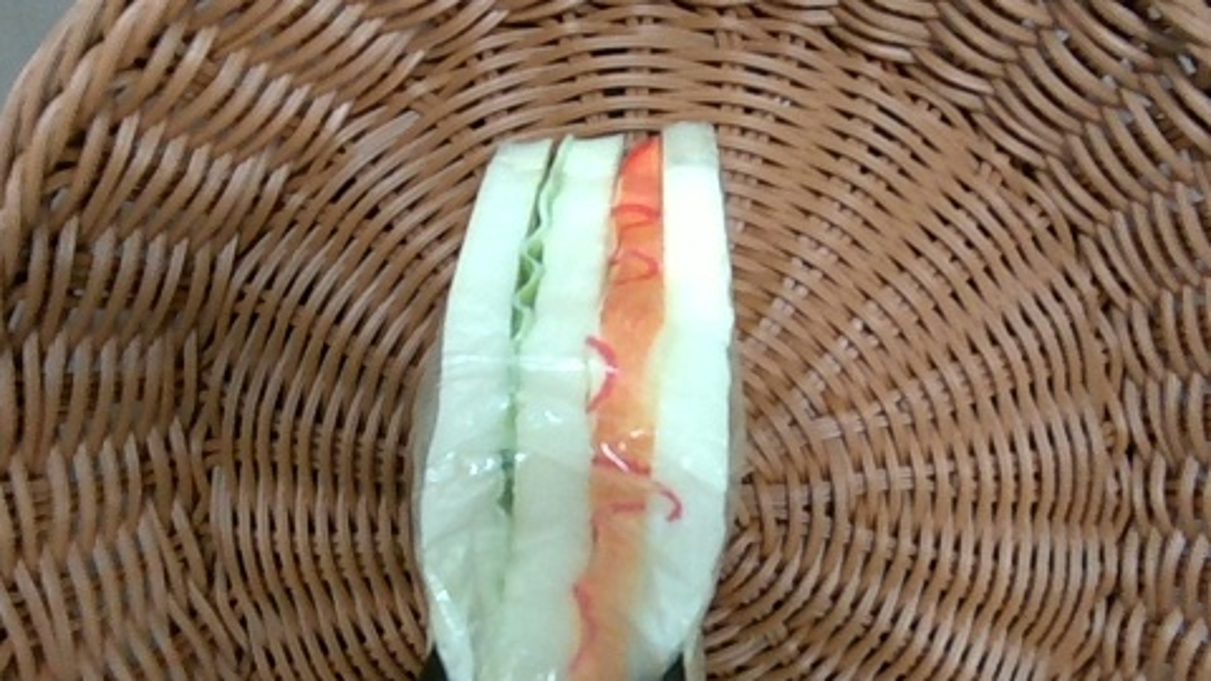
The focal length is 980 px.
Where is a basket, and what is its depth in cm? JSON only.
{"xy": [1030, 261], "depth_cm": 22.1}
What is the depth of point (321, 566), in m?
0.231
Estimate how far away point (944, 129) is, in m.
0.219
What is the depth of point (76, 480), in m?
0.208
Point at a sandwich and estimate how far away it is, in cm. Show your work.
Pixel: (576, 440)
Opposite edges: (417, 544), (725, 544)
Span in the image = 725 - 417 = 308 px
Physical span ≈ 4.6 cm
Depth = focal length · physical span / span in the image = 980 · 4.6 / 308 = 14.6 cm
